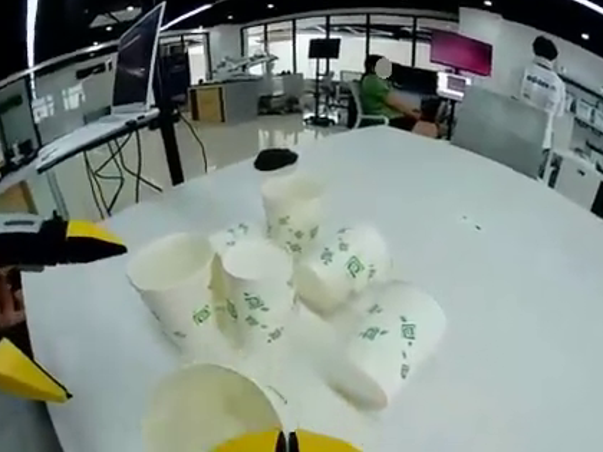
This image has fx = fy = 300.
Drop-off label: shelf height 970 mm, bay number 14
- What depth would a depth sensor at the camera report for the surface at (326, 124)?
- 4590 mm.
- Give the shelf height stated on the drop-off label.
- 970 mm
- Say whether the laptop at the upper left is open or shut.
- Open
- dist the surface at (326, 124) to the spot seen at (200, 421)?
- 4812 mm.
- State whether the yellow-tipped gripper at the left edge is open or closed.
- It is open, with a gap between its yellow tips.
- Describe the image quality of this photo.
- The photo is somewhat soft and blurry, with bright areas washed out.
